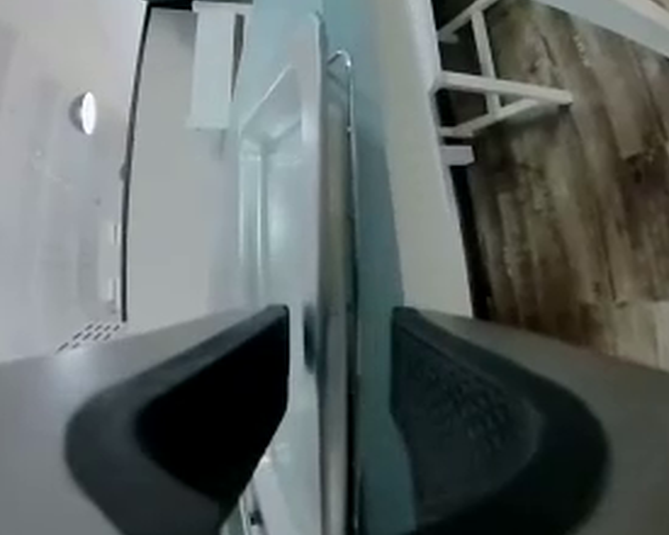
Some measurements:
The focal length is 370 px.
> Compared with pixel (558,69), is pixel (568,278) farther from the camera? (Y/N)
Y.
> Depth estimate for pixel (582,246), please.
773 mm.
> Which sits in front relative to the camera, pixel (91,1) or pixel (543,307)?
Pixel (543,307).
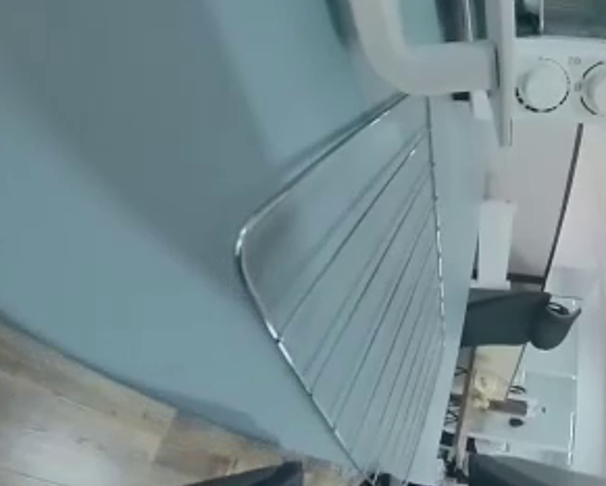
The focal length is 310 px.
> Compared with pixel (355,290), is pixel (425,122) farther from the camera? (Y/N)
Y.
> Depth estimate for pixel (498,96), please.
100 mm.
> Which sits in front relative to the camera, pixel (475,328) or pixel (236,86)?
Pixel (236,86).
